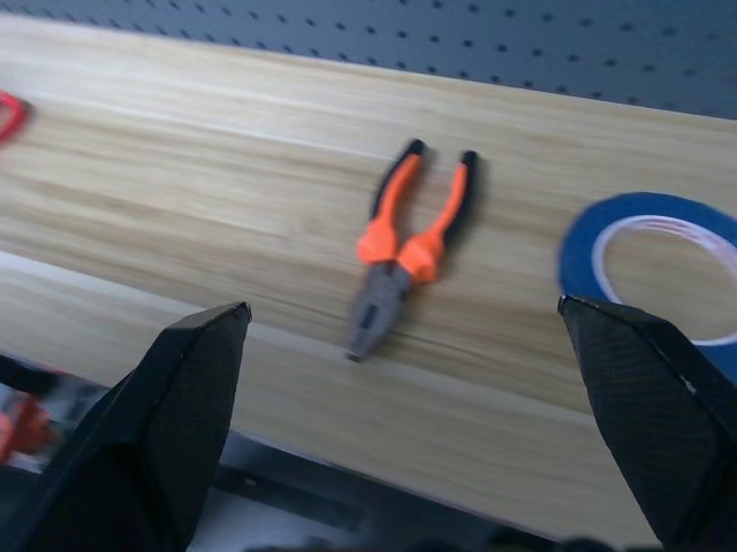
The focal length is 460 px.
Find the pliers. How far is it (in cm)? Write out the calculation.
Pixel: (397, 269)
Endpoints: (361, 236), (437, 265)
Size in the image = √((437 - 361)² + (265 - 236)²) = 81 px
True size ≈ 4.1 cm
Distance = focal length × true size / size in the image = 460 × 4.1 / 81 = 23.3 cm
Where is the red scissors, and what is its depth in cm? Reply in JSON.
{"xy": [16, 109], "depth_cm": 32.6}
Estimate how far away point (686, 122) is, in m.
0.294
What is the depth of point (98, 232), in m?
0.266
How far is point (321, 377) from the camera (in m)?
0.213
